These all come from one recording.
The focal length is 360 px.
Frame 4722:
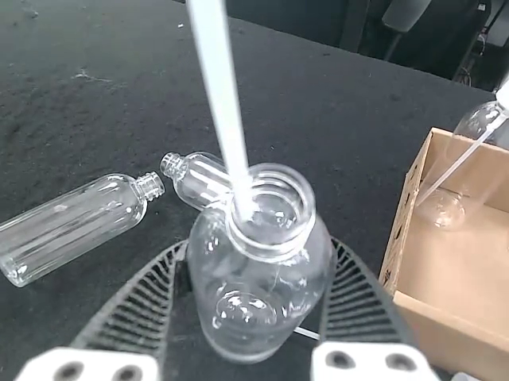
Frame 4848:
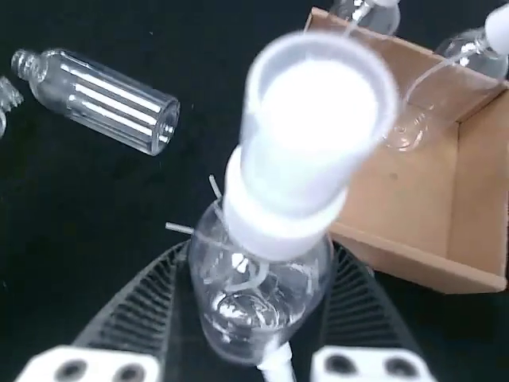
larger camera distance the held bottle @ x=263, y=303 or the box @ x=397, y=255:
The box.
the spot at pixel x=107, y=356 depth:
7 centimetres.
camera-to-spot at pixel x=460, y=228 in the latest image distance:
24 centimetres.
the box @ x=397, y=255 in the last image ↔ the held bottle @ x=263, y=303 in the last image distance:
13 centimetres.
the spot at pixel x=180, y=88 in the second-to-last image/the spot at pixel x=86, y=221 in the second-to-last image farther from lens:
The spot at pixel x=180, y=88 in the second-to-last image.
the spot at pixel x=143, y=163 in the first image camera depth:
29 centimetres.
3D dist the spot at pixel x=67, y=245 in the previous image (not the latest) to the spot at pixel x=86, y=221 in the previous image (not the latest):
2 centimetres.
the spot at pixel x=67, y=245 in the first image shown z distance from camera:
25 centimetres.
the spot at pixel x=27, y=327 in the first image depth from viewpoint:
22 centimetres.
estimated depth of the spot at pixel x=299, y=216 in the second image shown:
7 centimetres.
